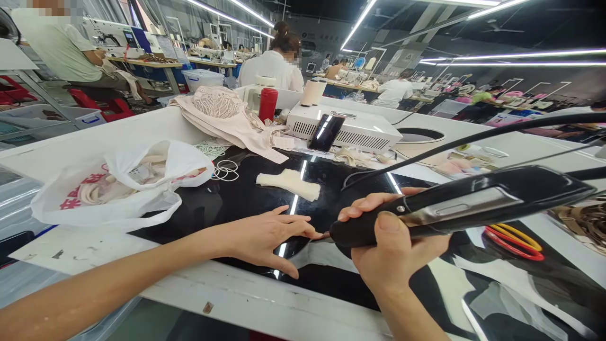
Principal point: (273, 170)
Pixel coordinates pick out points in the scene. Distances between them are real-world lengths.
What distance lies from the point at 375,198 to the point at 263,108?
22.98 inches

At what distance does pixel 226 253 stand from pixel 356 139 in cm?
56.9

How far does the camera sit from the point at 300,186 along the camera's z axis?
0.343m

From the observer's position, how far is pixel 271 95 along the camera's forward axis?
1.770 ft

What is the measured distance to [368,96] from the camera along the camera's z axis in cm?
283.6

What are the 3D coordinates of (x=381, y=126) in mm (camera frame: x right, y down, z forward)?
(399, -216, 543)

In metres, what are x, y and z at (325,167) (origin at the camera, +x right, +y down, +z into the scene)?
(0.156, -0.010, 0.440)

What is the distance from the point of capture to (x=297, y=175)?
368 millimetres

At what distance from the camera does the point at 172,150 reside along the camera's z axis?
211 mm

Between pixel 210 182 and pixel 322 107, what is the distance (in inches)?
23.63

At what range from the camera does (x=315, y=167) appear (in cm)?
43.0

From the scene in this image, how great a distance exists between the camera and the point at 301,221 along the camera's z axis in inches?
9.09

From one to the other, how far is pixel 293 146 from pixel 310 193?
247 mm

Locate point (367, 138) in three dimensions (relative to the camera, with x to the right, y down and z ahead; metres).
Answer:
(0.324, -0.147, 0.509)

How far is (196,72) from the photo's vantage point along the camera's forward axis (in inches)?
77.02

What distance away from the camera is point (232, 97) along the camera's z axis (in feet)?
1.244
